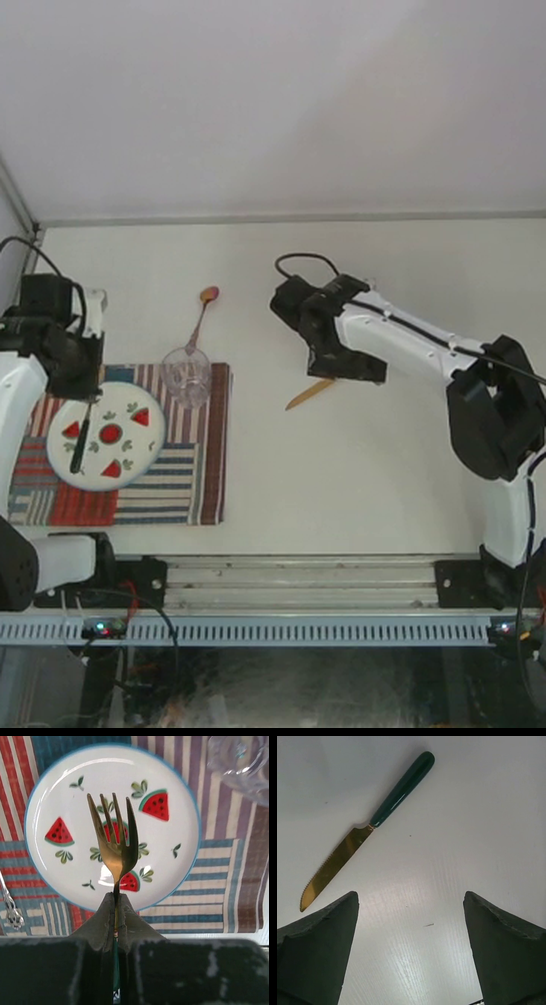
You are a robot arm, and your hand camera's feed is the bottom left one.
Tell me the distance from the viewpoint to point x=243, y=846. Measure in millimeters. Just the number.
285

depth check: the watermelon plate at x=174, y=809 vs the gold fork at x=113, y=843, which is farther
watermelon plate

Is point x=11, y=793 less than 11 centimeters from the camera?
No.

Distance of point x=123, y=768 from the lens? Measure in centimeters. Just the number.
23.0

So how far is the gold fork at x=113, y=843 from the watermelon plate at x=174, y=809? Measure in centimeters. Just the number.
14.3

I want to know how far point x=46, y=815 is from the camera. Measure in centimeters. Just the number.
24.9

